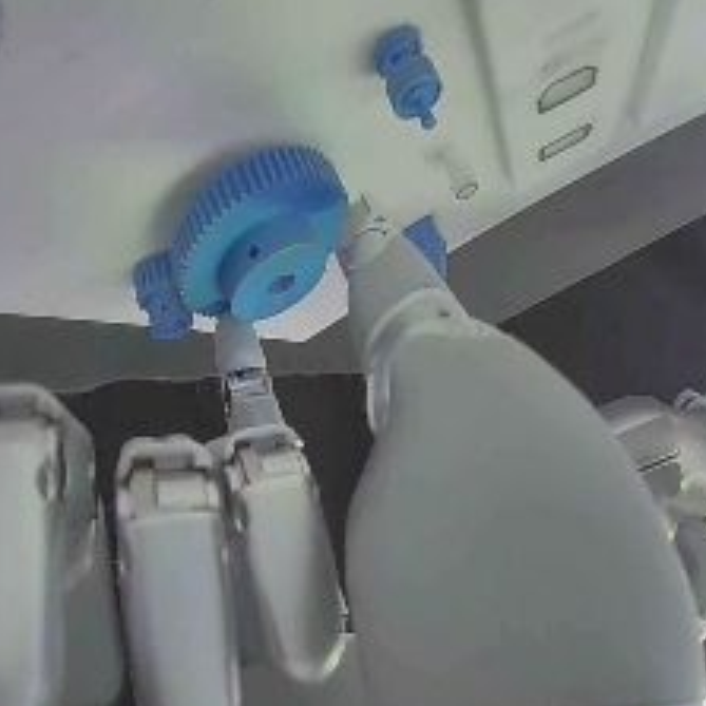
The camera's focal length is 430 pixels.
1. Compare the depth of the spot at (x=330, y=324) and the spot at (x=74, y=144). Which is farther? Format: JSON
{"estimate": "spot at (x=330, y=324)"}
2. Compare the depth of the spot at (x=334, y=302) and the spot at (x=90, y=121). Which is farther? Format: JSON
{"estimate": "spot at (x=334, y=302)"}
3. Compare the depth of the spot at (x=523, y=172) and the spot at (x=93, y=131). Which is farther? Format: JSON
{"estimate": "spot at (x=523, y=172)"}
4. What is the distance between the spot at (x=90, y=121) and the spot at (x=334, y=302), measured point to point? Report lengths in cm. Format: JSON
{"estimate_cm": 19.5}
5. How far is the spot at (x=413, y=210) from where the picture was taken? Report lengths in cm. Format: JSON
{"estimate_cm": 19.7}
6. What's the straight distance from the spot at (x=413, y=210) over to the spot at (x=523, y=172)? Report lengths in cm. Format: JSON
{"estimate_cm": 5.4}
